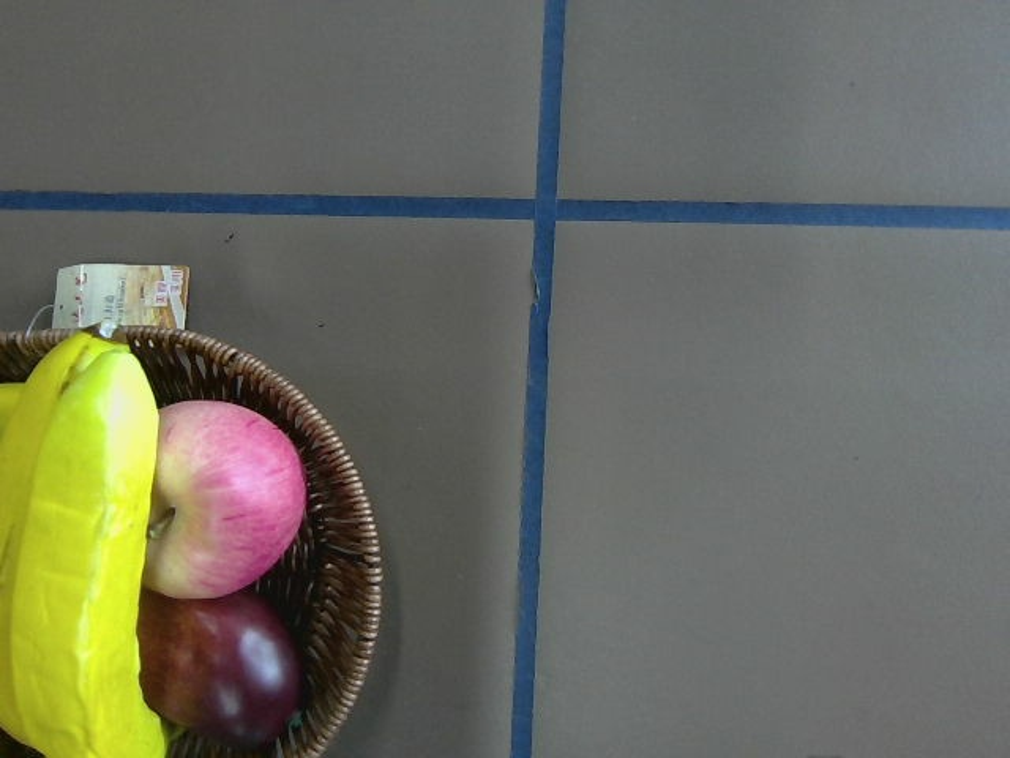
To keep the part of the basket located at (324,588) in view, which half of the photo should you cover, the right or left?

Right.

If this photo were rotated a quarter turn clockwise, which part would the pink apple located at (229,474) end up in, bottom or top?

Top.

